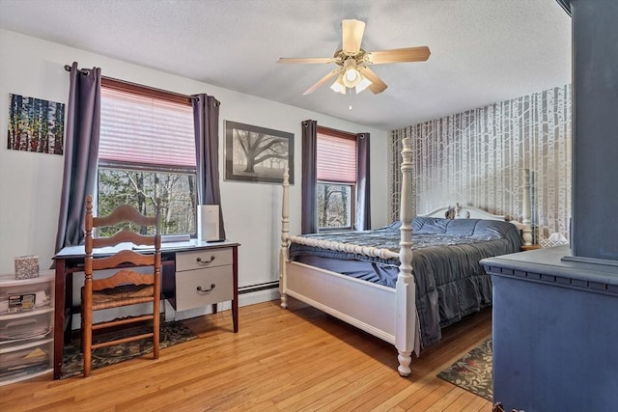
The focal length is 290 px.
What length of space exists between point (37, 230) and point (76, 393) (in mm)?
1343

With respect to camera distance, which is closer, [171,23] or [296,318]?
[171,23]

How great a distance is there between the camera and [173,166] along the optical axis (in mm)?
2967

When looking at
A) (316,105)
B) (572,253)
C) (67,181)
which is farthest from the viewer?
(316,105)

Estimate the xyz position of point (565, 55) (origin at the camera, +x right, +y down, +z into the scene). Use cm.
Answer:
(219, -129, 248)

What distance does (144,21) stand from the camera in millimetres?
2084

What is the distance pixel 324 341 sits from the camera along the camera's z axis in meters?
2.44

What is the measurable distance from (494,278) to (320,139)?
11.4 feet

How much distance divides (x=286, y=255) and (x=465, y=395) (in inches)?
78.8

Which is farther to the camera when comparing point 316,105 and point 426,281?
point 316,105

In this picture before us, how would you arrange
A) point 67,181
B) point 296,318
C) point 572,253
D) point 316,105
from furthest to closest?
1. point 316,105
2. point 296,318
3. point 67,181
4. point 572,253

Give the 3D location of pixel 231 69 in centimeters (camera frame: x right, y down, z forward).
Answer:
(-75, -132, 281)

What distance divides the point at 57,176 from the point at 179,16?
1640mm

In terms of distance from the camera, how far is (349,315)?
2.40m

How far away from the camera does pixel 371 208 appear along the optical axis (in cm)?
475

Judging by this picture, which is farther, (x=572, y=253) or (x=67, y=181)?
(x=67, y=181)

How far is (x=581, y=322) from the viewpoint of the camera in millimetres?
718

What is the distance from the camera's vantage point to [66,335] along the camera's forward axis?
7.59 feet

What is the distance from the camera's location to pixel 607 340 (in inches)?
26.7

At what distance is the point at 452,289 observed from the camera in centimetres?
231

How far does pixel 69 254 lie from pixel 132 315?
99 cm

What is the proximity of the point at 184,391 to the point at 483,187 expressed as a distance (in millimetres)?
3954

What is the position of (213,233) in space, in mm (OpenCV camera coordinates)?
(-900, 265, 2740)
